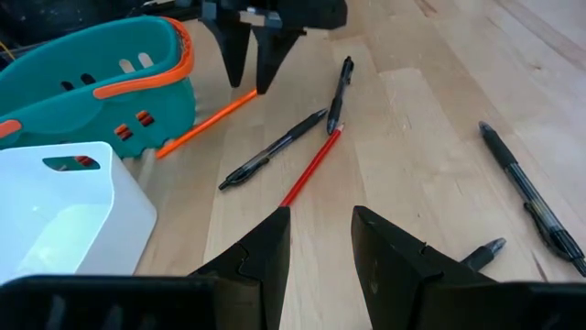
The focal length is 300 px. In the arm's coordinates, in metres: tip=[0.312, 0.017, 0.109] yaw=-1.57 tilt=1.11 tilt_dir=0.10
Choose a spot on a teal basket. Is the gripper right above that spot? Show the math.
Teal basket: pixel (98, 87)
Spot straight below the gripper: (347, 318)
Offset right in the image ≈ -0.191 m
Offset up in the image ≈ 0.169 m
Image right, in the arm's axes = (cos(yaw), sin(yaw)) = (cos(-1.57), sin(-1.57)) = (0.001, -1.000)
Image up, in the arm's axes = (-sin(yaw), cos(yaw)) = (1.000, 0.001)
Move = offset right * image right + offset up * image up = -0.191 * (0.001, -1.000) + 0.169 * (1.000, 0.001) = (0.169, 0.191) m
Target = tip + move = (0.312, 0.017) + (0.169, 0.191) = (0.481, 0.208) m
Length of the move = sqrt(0.169^2 + 0.191^2) = 0.255 m
Lined up (within 0.02 m)? 0.255 >= 0.02, so no
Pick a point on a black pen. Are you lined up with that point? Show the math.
Black pen: pixel (247, 170)
Spot straight below the gripper: (347, 318)
Offset right in the image ≈ -0.080 m
Offset up in the image ≈ 0.137 m
Image right, in the arm's axes = (cos(yaw), sin(yaw)) = (cos(-1.57), sin(-1.57)) = (0.001, -1.000)
Image up, in the arm's axes = (-sin(yaw), cos(yaw)) = (1.000, 0.001)
Move = offset right * image right + offset up * image up = -0.080 * (0.001, -1.000) + 0.137 * (1.000, 0.001) = (0.137, 0.080) m
Target = tip + move = (0.312, 0.017) + (0.137, 0.080) = (0.449, 0.097) m
Length of the move = sqrt(0.137^2 + 0.080^2) = 0.159 m
Lined up (within 0.02 m)? 0.159 >= 0.02, so no
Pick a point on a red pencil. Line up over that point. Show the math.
Red pencil: pixel (328, 145)
Spot straight below the gripper: (347, 318)
Offset right in the image ≈ 0.000 m
Offset up in the image ≈ 0.157 m
Image right, in the arm's axes = (cos(yaw), sin(yaw)) = (cos(-1.57), sin(-1.57)) = (0.001, -1.000)
Image up, in the arm's axes = (-sin(yaw), cos(yaw)) = (1.000, 0.001)
Move = offset right * image right + offset up * image up = 0.000 * (0.001, -1.000) + 0.157 * (1.000, 0.001) = (0.157, 0.000) m
Target = tip + move = (0.312, 0.017) + (0.157, 0.000) = (0.469, 0.017) m
Length of the move = sqrt(0.157^2 + 0.000^2) = 0.157 m
Lined up to begin with (within 0.02 m)? 0.157 >= 0.02, so no
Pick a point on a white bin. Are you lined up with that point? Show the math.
White bin: pixel (78, 218)
Spot straight below the gripper: (347, 318)
Offset right in the image ≈ -0.256 m
Offset up in the image ≈ 0.104 m
Image right, in the arm's axes = (cos(yaw), sin(yaw)) = (cos(-1.57), sin(-1.57)) = (0.001, -1.000)
Image up, in the arm's axes = (-sin(yaw), cos(yaw)) = (1.000, 0.001)
Move = offset right * image right + offset up * image up = -0.256 * (0.001, -1.000) + 0.104 * (1.000, 0.001) = (0.104, 0.256) m
Target = tip + move = (0.312, 0.017) + (0.104, 0.256) = (0.416, 0.273) m
Length of the move = sqrt(0.104^2 + 0.256^2) = 0.276 m
Lined up (within 0.02 m)? 0.276 >= 0.02, so no
